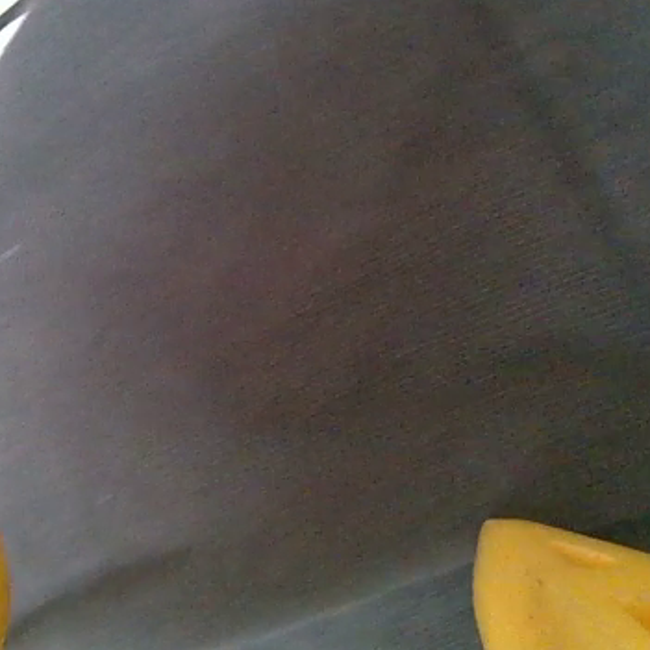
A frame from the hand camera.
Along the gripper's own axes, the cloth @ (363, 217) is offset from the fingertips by 2.1 cm to the right, 3.1 cm up and 4.3 cm forward.
